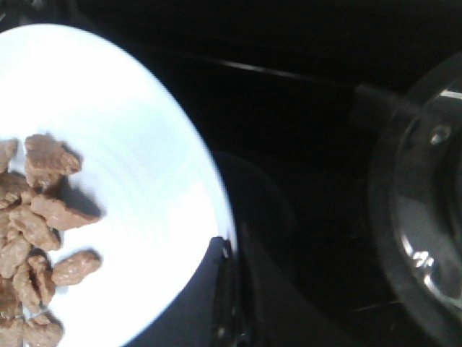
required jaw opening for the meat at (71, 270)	1.1 centimeters
